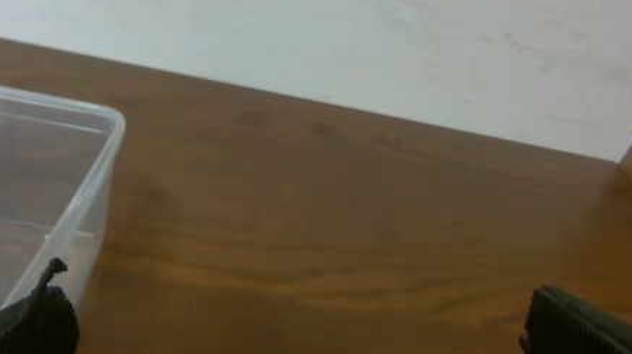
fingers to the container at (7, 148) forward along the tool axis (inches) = 7.9
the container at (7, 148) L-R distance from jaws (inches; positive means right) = -7.3
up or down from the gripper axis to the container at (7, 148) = down
